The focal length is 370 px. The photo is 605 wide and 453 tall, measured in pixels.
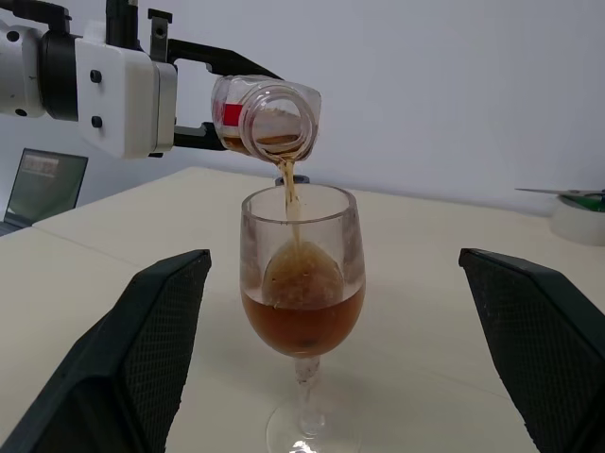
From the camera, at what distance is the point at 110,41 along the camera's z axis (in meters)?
0.169

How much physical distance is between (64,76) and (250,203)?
0.113 metres

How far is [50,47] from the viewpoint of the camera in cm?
18.5

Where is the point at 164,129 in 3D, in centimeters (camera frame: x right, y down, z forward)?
(-6.2, -4.7, 17.9)

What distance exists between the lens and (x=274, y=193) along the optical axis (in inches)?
8.15

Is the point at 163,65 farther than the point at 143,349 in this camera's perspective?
Yes

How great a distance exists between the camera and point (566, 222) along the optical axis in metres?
0.538

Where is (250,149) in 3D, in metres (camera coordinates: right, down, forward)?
(-0.022, -0.040, 0.192)

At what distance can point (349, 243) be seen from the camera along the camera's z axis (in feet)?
0.641

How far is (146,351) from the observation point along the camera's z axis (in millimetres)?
63

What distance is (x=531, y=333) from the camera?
2.84 inches

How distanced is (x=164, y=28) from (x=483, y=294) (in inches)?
7.74

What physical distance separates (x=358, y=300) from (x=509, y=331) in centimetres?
13.2

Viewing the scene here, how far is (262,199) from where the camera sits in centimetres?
20.2

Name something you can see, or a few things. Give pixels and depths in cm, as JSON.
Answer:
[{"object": "bottle", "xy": [266, 117], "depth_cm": 18.6}, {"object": "thin amber-brown stream", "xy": [291, 202], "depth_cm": 20.6}, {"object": "liquid", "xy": [302, 316], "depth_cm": 18.7}]

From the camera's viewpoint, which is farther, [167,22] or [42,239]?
[42,239]

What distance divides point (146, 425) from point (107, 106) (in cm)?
14.7
